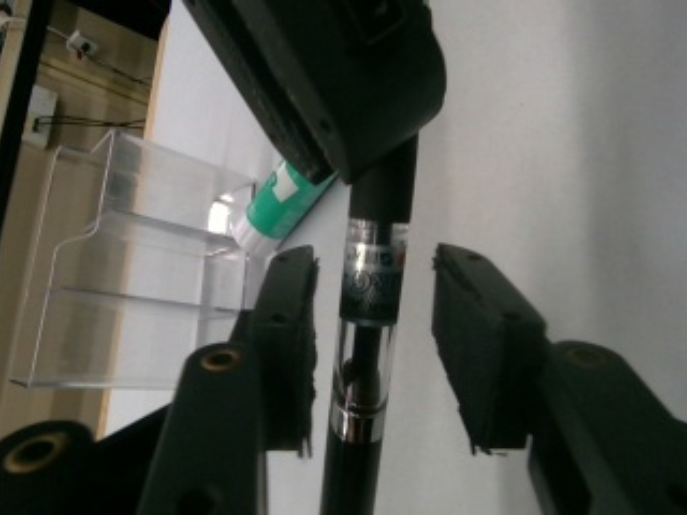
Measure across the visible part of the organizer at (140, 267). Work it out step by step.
Physical size: about 12.5 cm
Edge pixels: (117, 387), (170, 151)
Apparent size = sqrt((170 - 117)^2 + (387 - 151)^2) = 242 px
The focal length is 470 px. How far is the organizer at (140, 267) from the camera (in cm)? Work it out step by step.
Distance = focal length * physical size / apparent size = 470 * 12.5 / 242 = 24.3 cm
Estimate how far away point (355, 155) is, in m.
0.075
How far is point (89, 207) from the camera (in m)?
0.274
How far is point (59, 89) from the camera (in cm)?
137.3
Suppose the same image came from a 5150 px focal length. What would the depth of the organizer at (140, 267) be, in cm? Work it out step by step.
Distance = focal length * physical size / apparent size = 5150 * 12.5 / 242 = 266.0 cm
